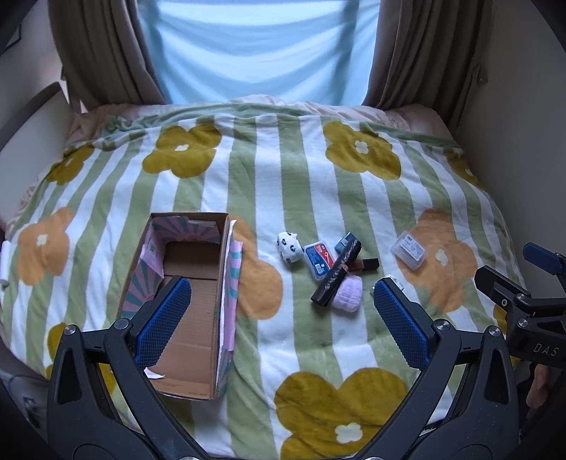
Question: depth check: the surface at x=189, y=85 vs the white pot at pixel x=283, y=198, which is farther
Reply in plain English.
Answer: I don't see any white pot in this image.

Question: Where in the image can you see a red-blue card case?
Answer: x=319, y=257

Question: How far do you reckon the surface at x=112, y=177 is from the spotted white toy at pixel x=289, y=243? (in millimetres) Reply in plain English.
Answer: Best guess: 570 millimeters.

Question: I want to know how far the surface at x=406, y=220 is from the camera. (in millimetres) Reply in plain English.
Answer: Roughly 495 millimeters from the viewpoint.

Question: Find the distance between the long black tube at pixel x=336, y=272 and the camera. (in millimetres) Reply in plain English.
Answer: Looks like 383 millimeters.

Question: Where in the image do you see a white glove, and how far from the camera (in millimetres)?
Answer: I can't tell, because I don't see any white glove.

